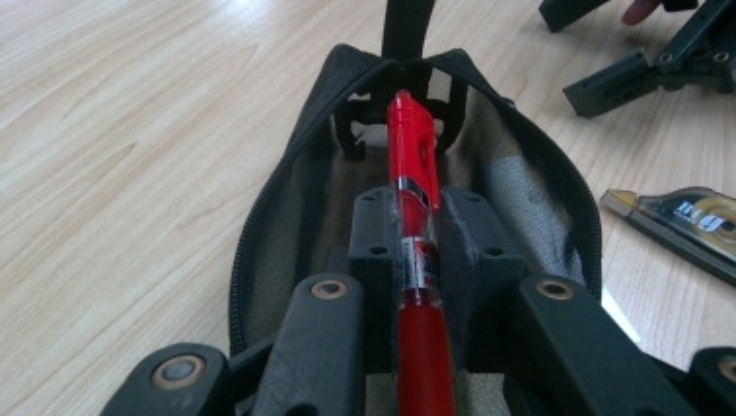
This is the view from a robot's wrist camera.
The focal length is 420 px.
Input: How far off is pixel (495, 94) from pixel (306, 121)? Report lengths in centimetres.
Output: 6.4 centimeters
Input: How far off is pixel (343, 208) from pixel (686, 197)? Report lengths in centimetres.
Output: 16.0 centimeters
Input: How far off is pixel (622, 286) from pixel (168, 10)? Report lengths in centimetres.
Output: 31.9 centimeters
